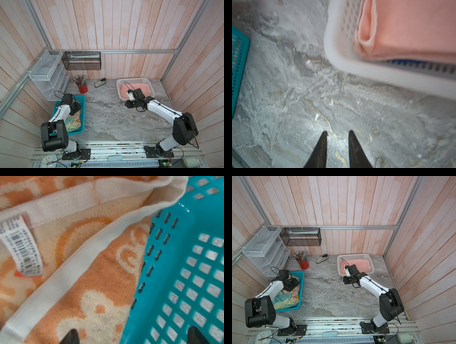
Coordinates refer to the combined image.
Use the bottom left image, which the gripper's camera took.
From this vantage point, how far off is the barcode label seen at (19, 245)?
0.098 meters
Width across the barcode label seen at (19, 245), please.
0.015 meters
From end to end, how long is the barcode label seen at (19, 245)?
0.034 meters
